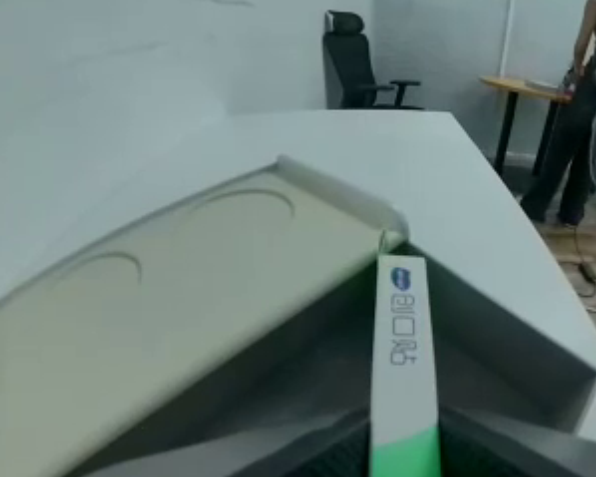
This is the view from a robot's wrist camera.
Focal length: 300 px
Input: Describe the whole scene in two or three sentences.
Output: In the foreground, a slim carton is held above an open box with a pale lid, which sits on a white table. Behind the table are a black office chair and a pale wall. On the right, a person in dark trousers stands by a small wooden-topped table.
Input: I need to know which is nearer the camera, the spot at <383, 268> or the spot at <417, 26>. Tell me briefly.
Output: Looks like the spot at <383, 268>.
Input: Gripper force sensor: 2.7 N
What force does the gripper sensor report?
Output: 2.7 N
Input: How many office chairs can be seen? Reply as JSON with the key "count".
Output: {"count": 1}
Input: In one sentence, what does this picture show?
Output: A gripper holds a slim white and green carton over an open box on a white table.
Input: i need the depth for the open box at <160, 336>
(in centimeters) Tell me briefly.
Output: It's 12.2 centimeters away.
